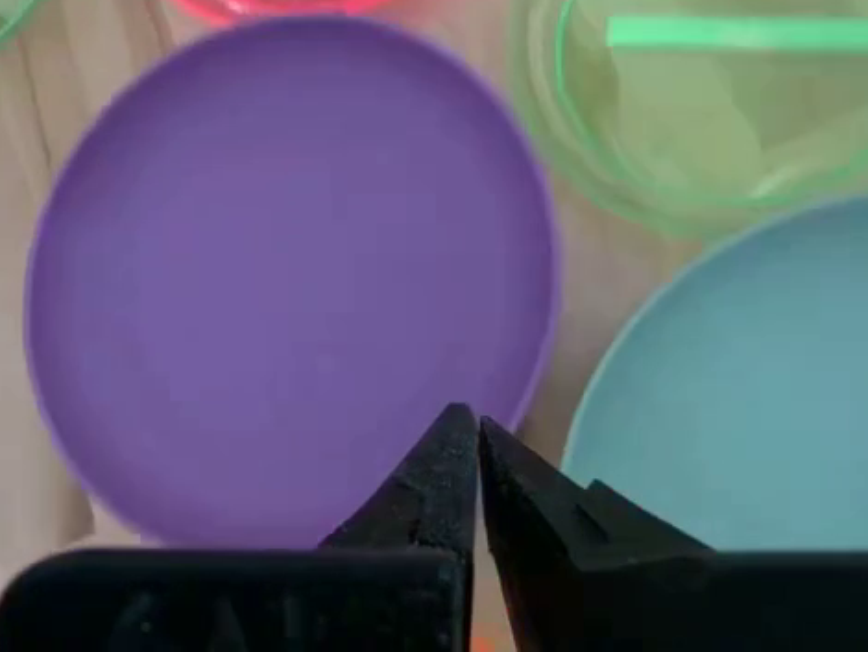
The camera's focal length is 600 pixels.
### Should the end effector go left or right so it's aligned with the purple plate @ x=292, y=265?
I'd say left.

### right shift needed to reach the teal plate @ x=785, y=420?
yes

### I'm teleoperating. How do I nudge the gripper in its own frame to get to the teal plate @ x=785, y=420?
It's 106 millimetres to the right, 37 millimetres down and 67 millimetres forward in the gripper's frame.

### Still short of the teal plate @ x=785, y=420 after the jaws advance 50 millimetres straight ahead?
yes

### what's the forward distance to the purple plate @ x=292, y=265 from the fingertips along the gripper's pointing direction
125 millimetres.

